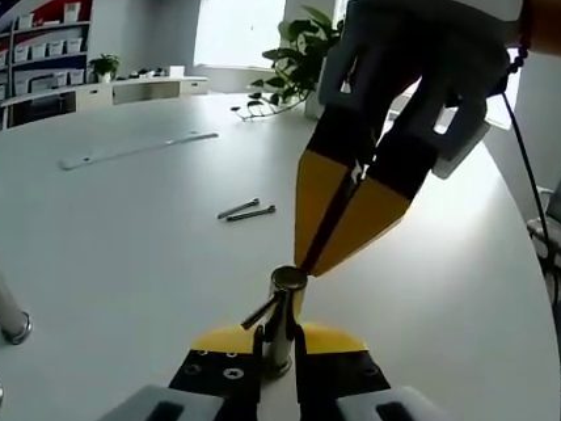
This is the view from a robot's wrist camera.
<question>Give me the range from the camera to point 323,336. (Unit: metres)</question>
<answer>about 0.093m</answer>
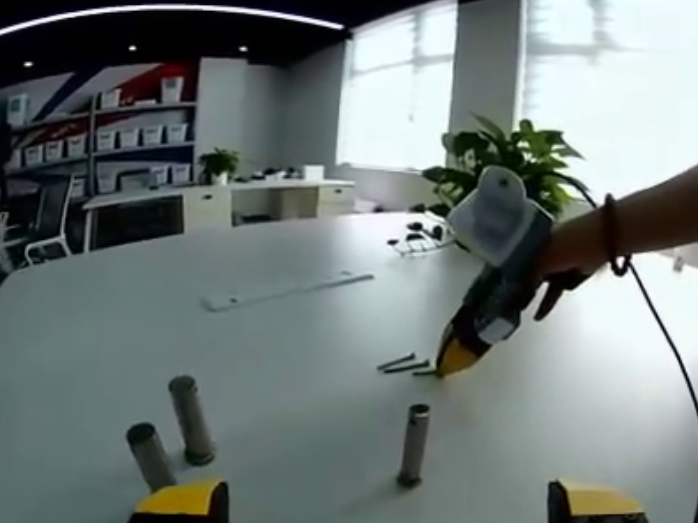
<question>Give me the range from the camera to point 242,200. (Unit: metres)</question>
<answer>about 4.569m</answer>
